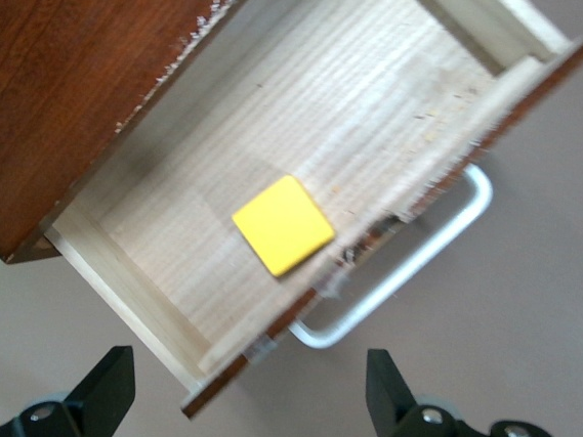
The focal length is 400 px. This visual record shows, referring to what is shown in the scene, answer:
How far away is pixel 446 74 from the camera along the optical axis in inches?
11.15

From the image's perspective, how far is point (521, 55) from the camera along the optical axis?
0.825ft

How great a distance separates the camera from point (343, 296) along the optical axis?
1.384 ft

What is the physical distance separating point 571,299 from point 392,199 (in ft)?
0.878

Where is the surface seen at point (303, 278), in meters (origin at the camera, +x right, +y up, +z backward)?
(0.008, -0.038, -0.251)

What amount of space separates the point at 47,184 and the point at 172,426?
1.124ft

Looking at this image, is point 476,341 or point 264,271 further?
point 476,341

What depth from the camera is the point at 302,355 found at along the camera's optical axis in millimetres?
430

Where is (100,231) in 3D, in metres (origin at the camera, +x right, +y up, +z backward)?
(-0.153, -0.011, -0.313)

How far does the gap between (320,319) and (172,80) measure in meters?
0.292

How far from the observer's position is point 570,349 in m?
0.392

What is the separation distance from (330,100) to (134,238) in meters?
0.189

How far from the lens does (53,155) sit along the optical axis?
229 mm

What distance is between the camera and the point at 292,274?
26.6 centimetres

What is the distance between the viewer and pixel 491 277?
40.1 centimetres

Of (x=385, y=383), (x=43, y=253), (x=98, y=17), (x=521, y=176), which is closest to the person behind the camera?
(x=385, y=383)

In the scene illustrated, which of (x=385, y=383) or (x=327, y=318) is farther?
(x=327, y=318)

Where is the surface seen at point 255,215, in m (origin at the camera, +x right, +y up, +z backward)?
(-0.023, 0.002, -0.257)

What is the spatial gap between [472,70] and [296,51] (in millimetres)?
126

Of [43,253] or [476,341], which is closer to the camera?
[43,253]

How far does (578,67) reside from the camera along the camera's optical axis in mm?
219

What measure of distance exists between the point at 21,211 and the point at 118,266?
8.0 cm

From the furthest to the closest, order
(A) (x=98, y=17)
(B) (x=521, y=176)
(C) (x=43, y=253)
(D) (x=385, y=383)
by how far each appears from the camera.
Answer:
1. (B) (x=521, y=176)
2. (C) (x=43, y=253)
3. (A) (x=98, y=17)
4. (D) (x=385, y=383)
